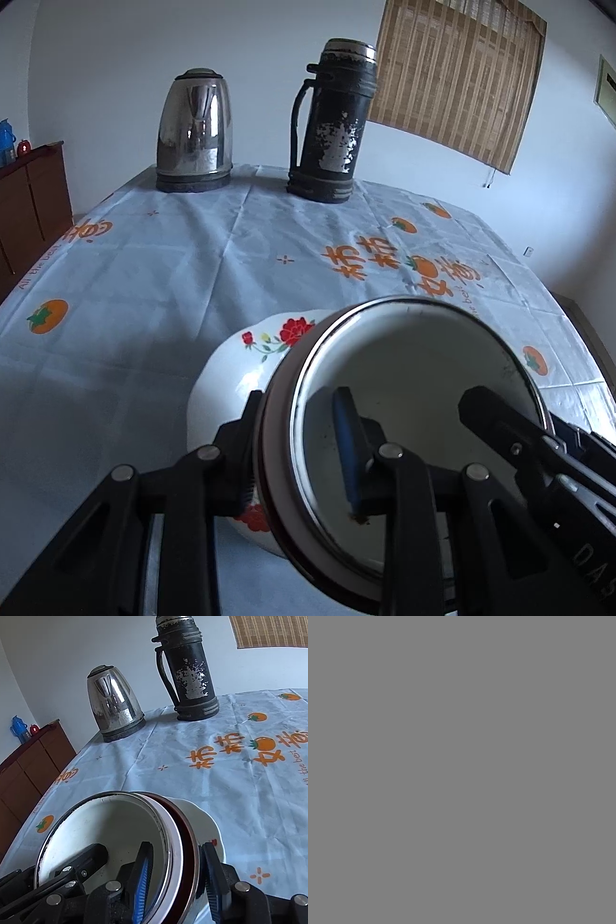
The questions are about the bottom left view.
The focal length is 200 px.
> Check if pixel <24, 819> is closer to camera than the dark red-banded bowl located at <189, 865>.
Nope
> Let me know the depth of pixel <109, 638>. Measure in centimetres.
159.3 centimetres
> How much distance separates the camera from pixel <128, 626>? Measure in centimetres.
148.9 centimetres
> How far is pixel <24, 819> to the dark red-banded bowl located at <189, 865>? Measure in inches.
84.8 inches
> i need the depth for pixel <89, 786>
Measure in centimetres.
45.5 centimetres
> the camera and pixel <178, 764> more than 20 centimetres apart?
Yep
